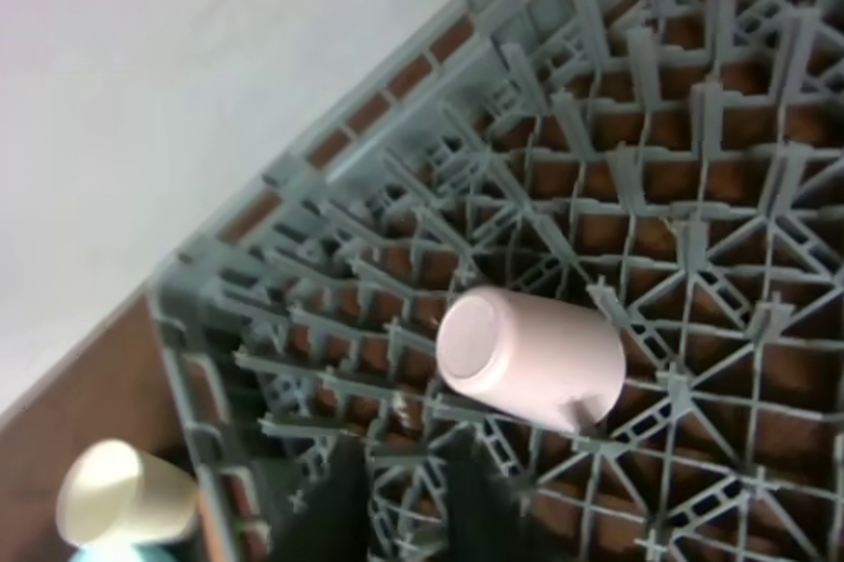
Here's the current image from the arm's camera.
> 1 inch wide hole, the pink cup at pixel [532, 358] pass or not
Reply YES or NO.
NO
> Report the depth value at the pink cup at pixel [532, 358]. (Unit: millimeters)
~269 millimeters
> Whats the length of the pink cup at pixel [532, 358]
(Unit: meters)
~0.103 meters
